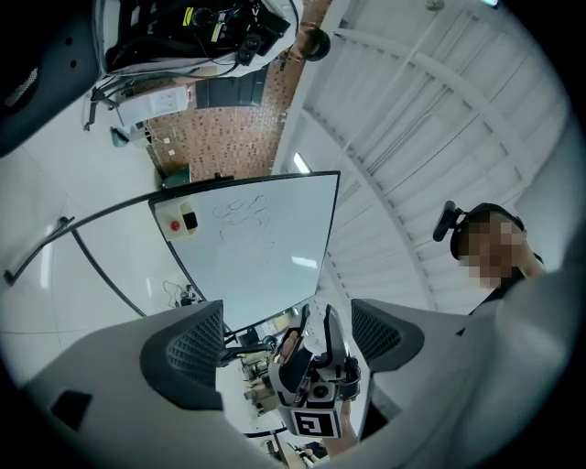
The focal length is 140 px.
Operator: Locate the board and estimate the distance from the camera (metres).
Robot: (256, 246), 0.7 meters
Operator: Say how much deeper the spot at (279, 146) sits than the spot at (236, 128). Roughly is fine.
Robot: About 0.7 meters
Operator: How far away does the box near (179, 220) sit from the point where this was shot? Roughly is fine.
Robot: About 0.4 meters
